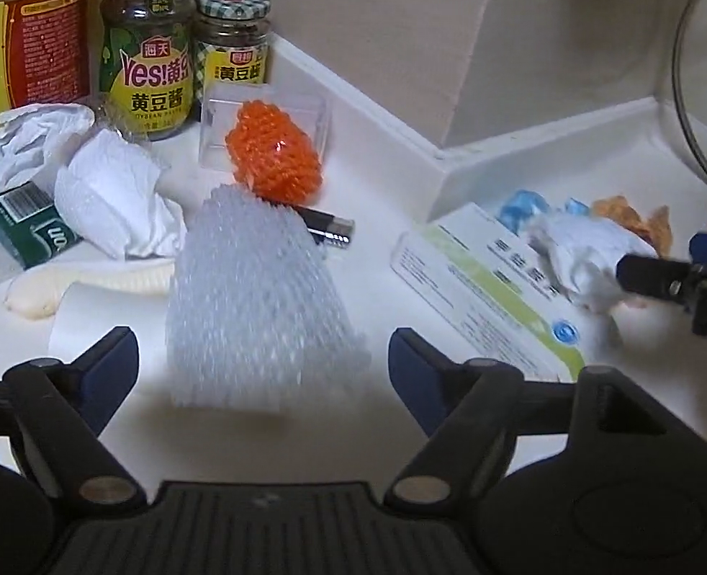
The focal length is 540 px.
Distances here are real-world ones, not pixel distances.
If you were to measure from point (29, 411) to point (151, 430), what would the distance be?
14.8cm

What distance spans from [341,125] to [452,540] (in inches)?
13.38

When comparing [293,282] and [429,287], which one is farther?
[429,287]

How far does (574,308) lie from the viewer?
291mm

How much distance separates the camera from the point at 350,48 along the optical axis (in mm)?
347

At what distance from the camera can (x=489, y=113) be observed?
326 millimetres

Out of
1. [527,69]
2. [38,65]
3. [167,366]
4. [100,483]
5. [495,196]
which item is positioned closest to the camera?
[100,483]

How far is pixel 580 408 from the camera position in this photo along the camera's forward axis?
8.6 cm

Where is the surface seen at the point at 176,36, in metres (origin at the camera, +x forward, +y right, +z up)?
(0.312, -0.114, 0.164)

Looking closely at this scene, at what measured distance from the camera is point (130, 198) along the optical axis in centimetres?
24.4

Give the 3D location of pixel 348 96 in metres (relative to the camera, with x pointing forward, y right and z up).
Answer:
(0.354, -0.002, 0.131)

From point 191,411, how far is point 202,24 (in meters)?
0.270

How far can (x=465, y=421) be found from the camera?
85mm

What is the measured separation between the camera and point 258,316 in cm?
22.0

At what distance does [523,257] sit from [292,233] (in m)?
0.142

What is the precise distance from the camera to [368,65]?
1.116 feet

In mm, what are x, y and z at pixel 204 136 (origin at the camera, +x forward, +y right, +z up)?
(337, -99, 100)

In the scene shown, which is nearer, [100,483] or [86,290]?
[100,483]

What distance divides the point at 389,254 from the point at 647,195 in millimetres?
325

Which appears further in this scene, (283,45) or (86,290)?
(283,45)

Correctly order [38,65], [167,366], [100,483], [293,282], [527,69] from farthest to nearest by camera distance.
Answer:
[527,69]
[38,65]
[293,282]
[167,366]
[100,483]

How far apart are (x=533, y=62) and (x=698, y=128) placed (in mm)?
386

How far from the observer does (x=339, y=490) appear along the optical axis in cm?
6.6
